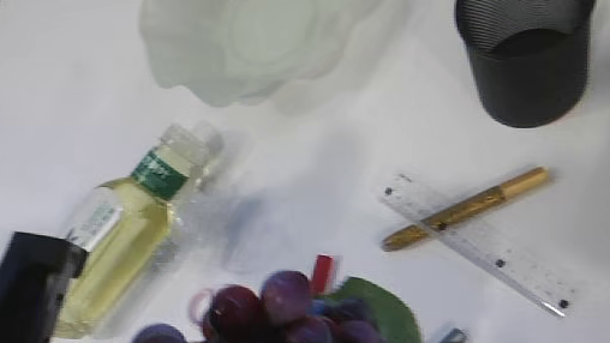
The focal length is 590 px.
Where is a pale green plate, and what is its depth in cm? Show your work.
Pixel: (261, 26)
Endpoints: (143, 39), (348, 39)
Apparent span = 348 − 143 = 205 px
True span ≈ 18.8 cm
Depth = focal length × true span ÷ apparent span = 590 × 18.8 ÷ 205 = 54.1 cm
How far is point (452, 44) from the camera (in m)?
0.487
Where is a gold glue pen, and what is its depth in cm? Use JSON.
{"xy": [464, 208], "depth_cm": 43.4}
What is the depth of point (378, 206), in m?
0.472
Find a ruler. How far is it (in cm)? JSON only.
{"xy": [482, 252], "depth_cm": 42.9}
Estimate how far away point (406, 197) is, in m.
0.449
